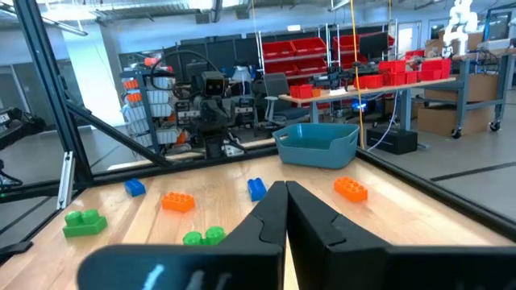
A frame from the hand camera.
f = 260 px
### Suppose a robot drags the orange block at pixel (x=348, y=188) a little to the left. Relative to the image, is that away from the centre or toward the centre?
toward the centre

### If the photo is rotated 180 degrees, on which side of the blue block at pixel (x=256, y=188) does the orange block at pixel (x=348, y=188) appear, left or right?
left

